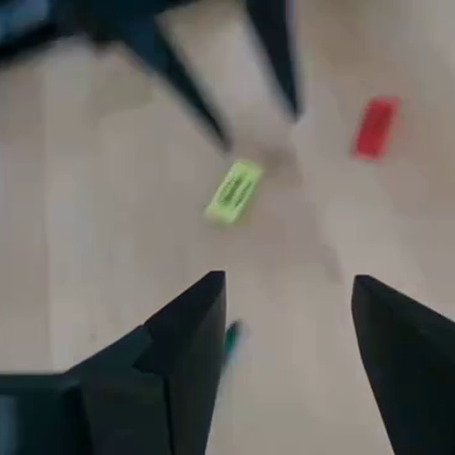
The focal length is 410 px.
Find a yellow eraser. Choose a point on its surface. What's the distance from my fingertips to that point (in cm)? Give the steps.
Where the fingertips would meet: pixel (293, 297), depth ~ 10.9 cm
Yellow eraser: pixel (233, 190), depth ~ 28.8 cm
Ahead = object depth - fingertip depth = 28.8 - 10.9 = 17.9 cm
Right of the fingertips ~ -2.5 cm
Down from the fingertips ~ -4.4 cm
Distance = sqrt(ahead**2 + right**2 + down**2) = sqrt(17.9**2 + (-2.5)**2 + (-4.4)**2) = 18.6 cm
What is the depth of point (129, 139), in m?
0.319
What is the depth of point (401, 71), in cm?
32.1
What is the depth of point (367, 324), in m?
0.094
